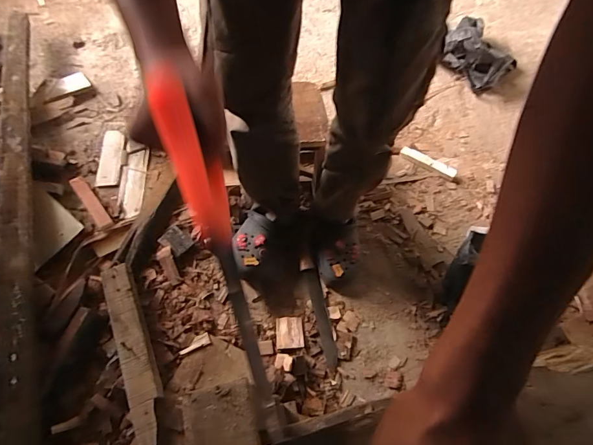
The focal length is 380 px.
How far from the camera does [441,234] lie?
3.275ft

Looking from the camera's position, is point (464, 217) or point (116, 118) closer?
point (464, 217)

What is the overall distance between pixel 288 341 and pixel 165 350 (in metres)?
0.267

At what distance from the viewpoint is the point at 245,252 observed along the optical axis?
2.867ft

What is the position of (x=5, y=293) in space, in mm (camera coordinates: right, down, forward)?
(-596, 146, 777)

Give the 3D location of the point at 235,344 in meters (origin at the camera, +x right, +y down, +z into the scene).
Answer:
(-0.135, 0.268, 0.824)

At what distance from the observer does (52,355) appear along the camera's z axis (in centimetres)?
77.7

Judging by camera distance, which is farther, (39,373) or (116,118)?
(116,118)

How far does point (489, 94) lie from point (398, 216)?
658 mm

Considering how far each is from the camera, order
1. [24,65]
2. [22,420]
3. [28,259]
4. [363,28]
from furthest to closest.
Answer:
1. [24,65]
2. [28,259]
3. [22,420]
4. [363,28]

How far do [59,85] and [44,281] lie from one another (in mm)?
727

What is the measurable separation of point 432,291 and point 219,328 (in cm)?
51.2

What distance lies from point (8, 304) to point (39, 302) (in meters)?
0.061

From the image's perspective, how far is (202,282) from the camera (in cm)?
92.1

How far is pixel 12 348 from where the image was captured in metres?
0.724

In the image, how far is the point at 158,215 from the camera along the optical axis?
97.9 centimetres

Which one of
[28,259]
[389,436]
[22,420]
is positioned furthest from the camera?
[28,259]

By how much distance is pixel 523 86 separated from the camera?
54.49 inches

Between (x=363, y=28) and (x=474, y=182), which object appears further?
(x=474, y=182)

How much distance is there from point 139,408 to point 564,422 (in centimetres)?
70.6

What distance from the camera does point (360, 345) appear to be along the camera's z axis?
0.850 metres

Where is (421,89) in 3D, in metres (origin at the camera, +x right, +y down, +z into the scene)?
(0.179, -0.188, 0.550)

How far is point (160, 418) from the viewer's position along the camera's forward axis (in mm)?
718
